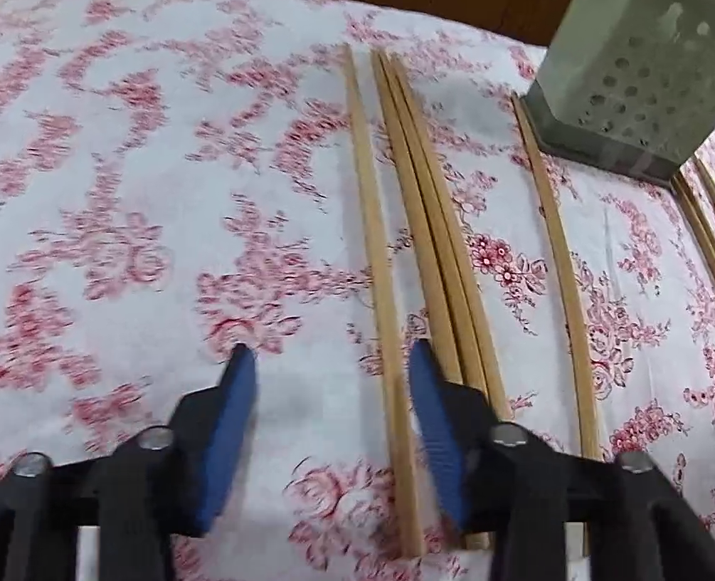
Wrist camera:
* **pixel (523, 6) distance from lens:** 116.1 centimetres.
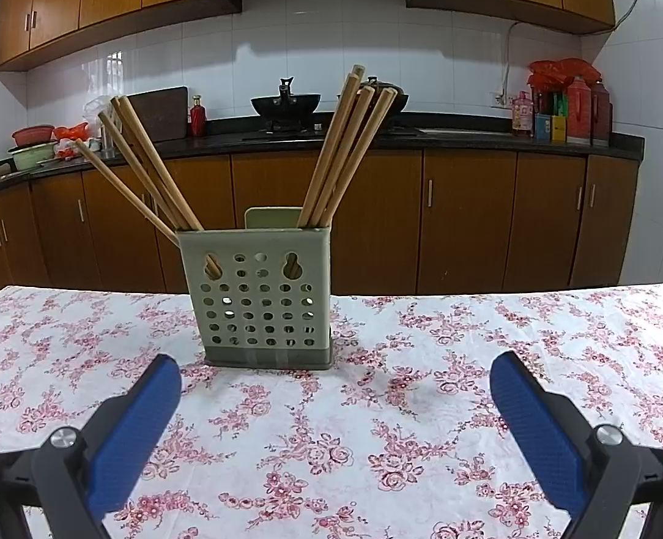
* **pixel (549, 486) distance from lens:** 6.7 centimetres.
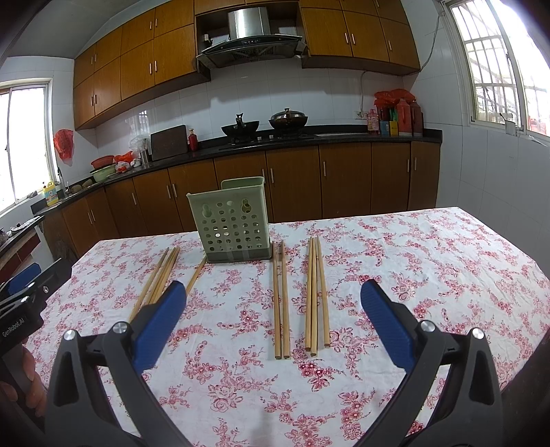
* **pixel (388, 170) distance from lens:** 148.3 centimetres.
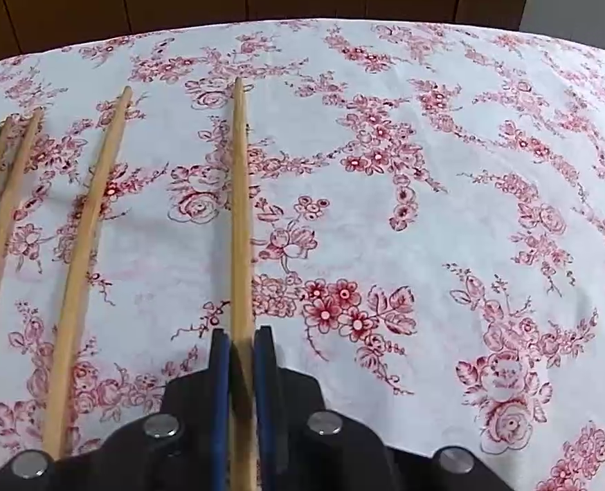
* **pixel (323, 126) distance from lens:** 21.0 centimetres.
